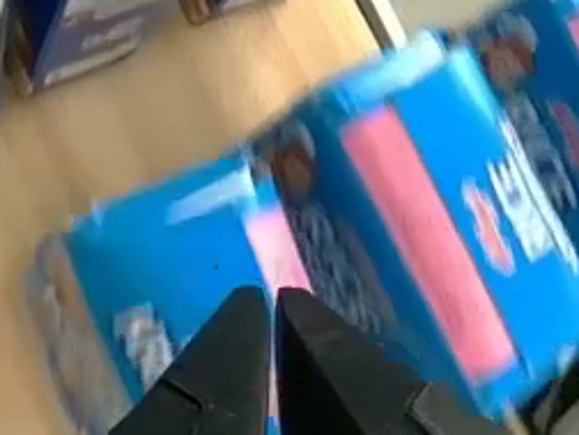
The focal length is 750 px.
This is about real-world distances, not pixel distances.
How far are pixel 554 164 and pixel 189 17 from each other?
5.29 inches

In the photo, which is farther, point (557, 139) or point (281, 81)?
point (281, 81)

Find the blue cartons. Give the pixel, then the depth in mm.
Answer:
(495,205), 151 mm

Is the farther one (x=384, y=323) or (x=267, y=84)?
(x=267, y=84)

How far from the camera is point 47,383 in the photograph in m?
0.226

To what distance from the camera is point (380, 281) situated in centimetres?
15.6

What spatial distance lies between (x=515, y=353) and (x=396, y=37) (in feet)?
0.716

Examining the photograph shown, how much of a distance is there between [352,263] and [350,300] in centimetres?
1.1

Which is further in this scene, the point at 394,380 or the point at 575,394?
the point at 575,394

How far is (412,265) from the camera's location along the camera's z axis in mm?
147

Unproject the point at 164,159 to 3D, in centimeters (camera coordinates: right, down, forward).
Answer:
(-4.3, -2.0, 25.4)

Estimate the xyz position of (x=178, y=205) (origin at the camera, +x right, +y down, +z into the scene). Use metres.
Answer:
(-0.019, -0.002, 0.128)

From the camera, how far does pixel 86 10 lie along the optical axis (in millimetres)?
176

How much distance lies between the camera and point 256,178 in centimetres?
13.6

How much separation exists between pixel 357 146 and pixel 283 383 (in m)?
0.064

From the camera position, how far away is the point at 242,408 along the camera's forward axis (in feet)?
0.229

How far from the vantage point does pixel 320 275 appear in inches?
6.91

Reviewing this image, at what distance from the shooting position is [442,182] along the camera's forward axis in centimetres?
14.8
